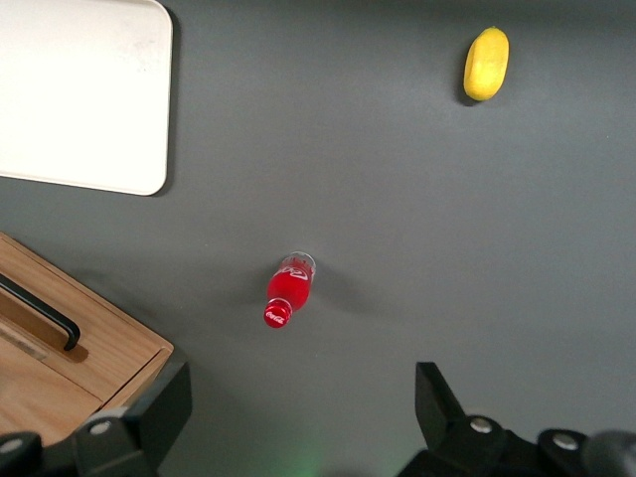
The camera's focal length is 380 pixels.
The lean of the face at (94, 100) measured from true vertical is 90 degrees.
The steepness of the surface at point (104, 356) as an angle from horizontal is 89 degrees.
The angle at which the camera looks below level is 78 degrees.
